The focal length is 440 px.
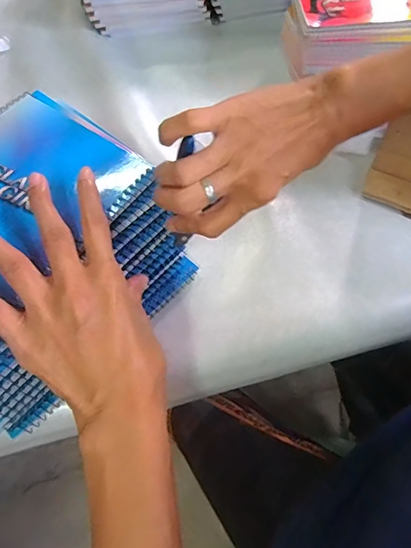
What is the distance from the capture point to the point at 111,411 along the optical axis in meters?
0.26

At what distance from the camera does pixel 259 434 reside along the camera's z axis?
54.3cm

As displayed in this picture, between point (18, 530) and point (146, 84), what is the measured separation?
105.5 centimetres

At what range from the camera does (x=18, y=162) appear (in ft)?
1.11

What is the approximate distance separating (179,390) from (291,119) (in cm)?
24.8

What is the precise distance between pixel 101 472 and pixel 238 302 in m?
0.19

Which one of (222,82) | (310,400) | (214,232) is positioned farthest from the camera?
(310,400)

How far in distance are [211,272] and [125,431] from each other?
0.635 ft

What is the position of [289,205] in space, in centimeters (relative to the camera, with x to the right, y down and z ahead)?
(8.9, -7.3, 45.5)

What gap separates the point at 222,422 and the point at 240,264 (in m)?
0.22

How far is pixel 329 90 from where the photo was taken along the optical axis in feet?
0.89

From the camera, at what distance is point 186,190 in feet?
0.89

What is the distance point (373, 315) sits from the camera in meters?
0.41

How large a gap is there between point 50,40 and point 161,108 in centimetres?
20.3

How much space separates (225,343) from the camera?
38.7cm

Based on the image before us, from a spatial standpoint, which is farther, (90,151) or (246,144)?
(90,151)

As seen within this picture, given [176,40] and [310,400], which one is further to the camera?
[310,400]

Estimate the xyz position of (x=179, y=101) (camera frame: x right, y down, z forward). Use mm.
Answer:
(-33, -222, 544)

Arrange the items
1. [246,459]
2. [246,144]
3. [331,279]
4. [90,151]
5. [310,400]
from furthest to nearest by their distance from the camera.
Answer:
1. [310,400]
2. [246,459]
3. [331,279]
4. [90,151]
5. [246,144]

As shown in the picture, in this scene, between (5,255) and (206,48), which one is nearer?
(5,255)

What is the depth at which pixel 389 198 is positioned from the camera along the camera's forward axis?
0.45 metres

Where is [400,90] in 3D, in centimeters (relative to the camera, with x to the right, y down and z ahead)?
(12.6, -11.9, 26.3)

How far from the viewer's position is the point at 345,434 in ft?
3.53
